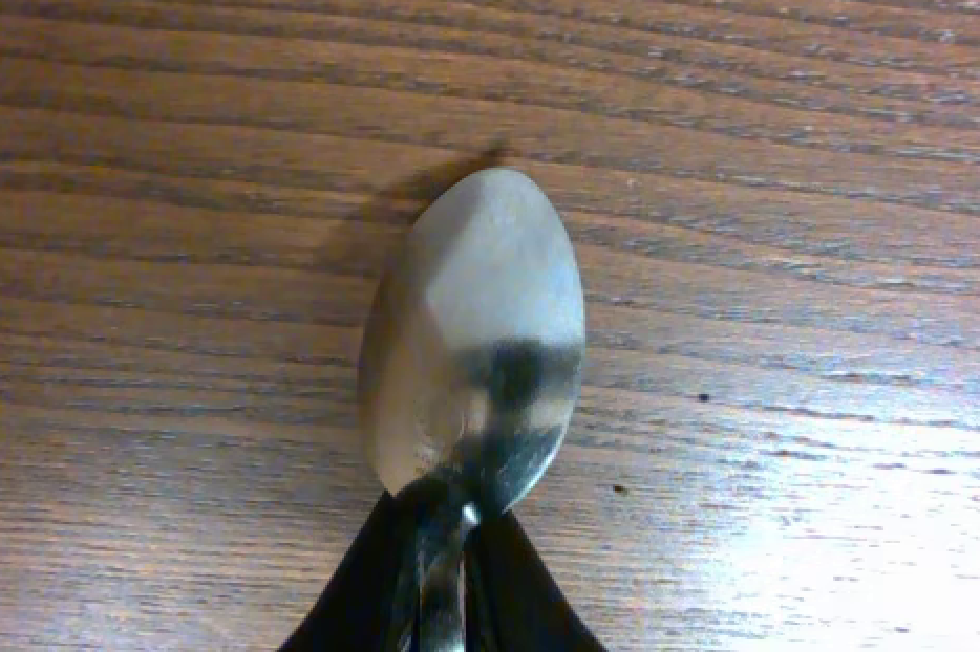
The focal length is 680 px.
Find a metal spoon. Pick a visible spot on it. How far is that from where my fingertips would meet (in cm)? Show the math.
Where the fingertips would meet: at (442, 517), depth ≈ 9.5 cm
Metal spoon: at (477, 334), depth ≈ 8.1 cm
Forward = object depth − fingertip depth = 8.1 − 9.5 = -1.4 cm
Right of the fingertips ≈ 0.4 cm
Down from the fingertips ≈ -2.7 cm
Distance = √(forward² + right² + down²) = √((-1.4)² + 0.4² + (-2.7)²) = 3.1 cm
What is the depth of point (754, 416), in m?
0.094
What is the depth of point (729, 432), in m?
0.094
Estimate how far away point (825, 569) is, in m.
0.100
